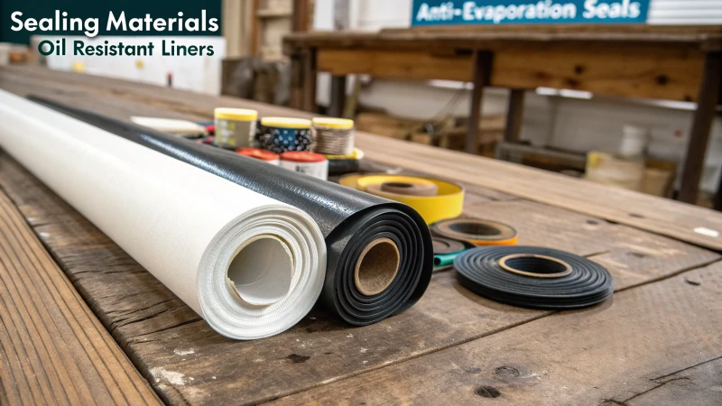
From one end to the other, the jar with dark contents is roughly 8.0cm.
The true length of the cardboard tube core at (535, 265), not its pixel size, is 8.0cm.
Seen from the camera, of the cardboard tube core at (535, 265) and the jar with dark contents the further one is the jar with dark contents.
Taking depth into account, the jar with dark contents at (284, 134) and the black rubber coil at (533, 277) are 48.2cm apart.
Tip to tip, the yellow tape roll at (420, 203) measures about 16.2cm.
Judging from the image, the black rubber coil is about 17.0cm long.
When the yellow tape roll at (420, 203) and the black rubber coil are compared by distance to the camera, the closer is the black rubber coil.
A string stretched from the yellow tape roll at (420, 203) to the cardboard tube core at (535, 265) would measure 19.2cm.
